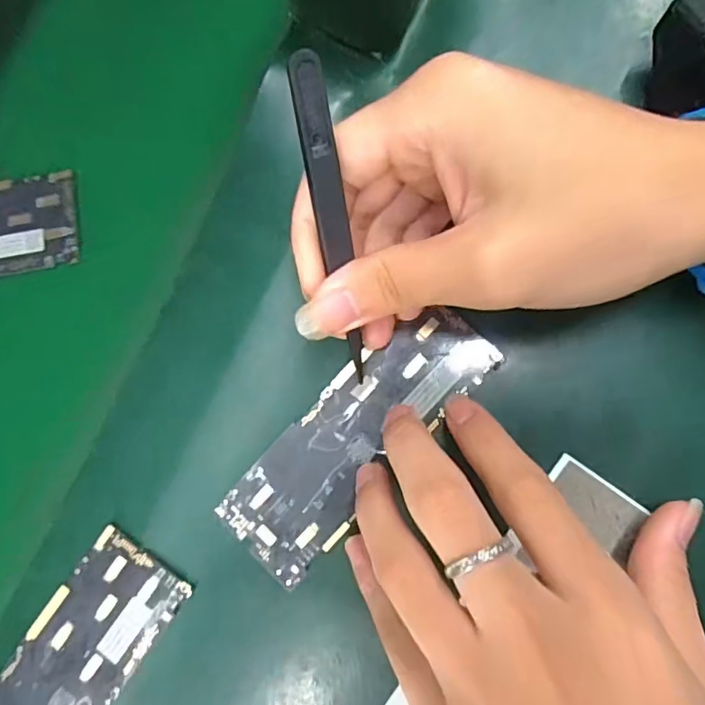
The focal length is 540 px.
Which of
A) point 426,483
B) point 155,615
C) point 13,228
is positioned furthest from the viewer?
point 13,228

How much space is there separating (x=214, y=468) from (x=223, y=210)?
10.9 centimetres

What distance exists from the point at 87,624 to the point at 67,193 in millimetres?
187

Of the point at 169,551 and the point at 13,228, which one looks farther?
the point at 13,228

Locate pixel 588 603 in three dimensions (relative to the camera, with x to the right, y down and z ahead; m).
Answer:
(0.066, 0.071, 0.152)

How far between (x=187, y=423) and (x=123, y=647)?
9.3 cm

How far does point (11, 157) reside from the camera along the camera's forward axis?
25.3 cm

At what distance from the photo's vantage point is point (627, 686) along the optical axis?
0.461 ft

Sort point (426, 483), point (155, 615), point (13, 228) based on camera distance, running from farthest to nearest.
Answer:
point (13, 228) > point (155, 615) > point (426, 483)

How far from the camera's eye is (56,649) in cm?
21.8

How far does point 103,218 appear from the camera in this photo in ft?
0.809

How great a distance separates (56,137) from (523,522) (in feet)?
0.844

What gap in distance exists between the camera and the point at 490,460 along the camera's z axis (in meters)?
0.182

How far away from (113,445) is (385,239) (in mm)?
143

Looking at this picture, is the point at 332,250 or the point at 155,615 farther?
the point at 155,615

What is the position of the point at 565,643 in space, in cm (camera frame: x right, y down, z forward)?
(5.8, 7.9, 14.7)

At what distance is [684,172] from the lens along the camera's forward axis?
0.154 meters

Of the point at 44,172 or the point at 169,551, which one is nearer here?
the point at 169,551

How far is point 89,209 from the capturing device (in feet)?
0.815

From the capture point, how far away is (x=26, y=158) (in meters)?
0.252

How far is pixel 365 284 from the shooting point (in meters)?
0.178

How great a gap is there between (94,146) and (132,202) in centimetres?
3.4

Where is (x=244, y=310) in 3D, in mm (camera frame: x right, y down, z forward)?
(-45, -17, 227)
